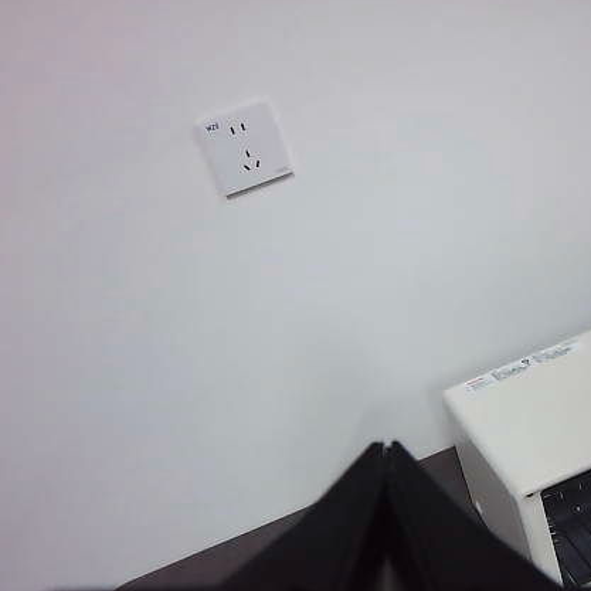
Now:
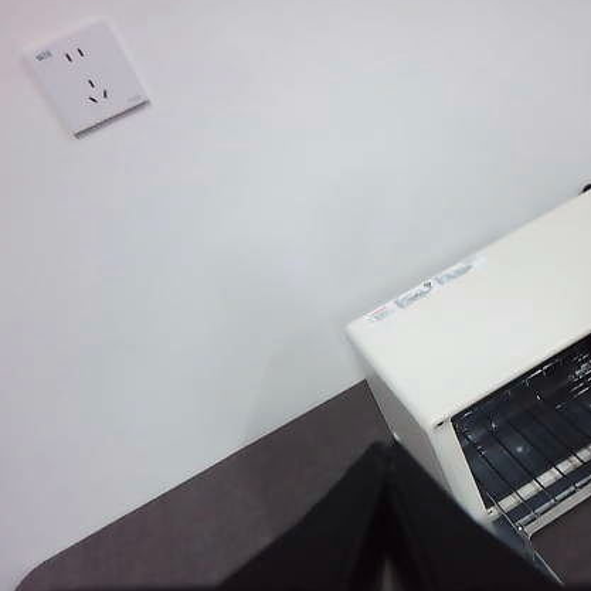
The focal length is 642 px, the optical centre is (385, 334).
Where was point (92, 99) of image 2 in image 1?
[246, 167]
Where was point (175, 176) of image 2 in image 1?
[304, 239]
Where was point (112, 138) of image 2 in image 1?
[257, 201]
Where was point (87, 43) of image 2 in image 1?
[249, 119]
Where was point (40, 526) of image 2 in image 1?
[131, 546]
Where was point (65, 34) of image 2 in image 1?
[232, 111]
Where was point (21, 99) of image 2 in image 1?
[188, 162]
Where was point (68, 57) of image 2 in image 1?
[232, 130]
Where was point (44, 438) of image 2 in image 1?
[151, 463]
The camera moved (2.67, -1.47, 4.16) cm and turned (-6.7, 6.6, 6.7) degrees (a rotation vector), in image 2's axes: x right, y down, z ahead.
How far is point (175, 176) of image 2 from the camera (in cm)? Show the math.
Same point in image 1: (304, 239)
Lens distortion: small
Without the rotation = (304, 239) rotated by (6.7, -6.6, -6.7) degrees = (209, 173)
Disparity in x = 209 − 175 = 34 px
Pixels from centre = 209 − 385 = -176 px
Depth = (focal length × move right − pixels from centre × move ahead) ÷ disparity = (642 × 2.67 − (-176) × 4.16) ÷ 34 = (1714.14 − (-732.16)) ÷ 34 = 2446.3 ÷ 34 = 72.0 cm
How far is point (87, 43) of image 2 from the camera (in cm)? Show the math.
Same point in image 1: (249, 119)
Lens distortion: small
Without the rotation = (249, 119) rotated by (6.7, -6.6, -6.7) degrees = (130, 46)
Disparity in x = 130 − 87 = 43 px
Pixels from centre = 130 − 385 = -255 px
Depth = (focal length × move right − pixels from centre × move ahead) ÷ disparity = (642 × 2.67 − (-255) × 4.16) ÷ 43 = (1714.14 − (-1060.8)) ÷ 43 = 2774.94 ÷ 43 = 64.5 cm
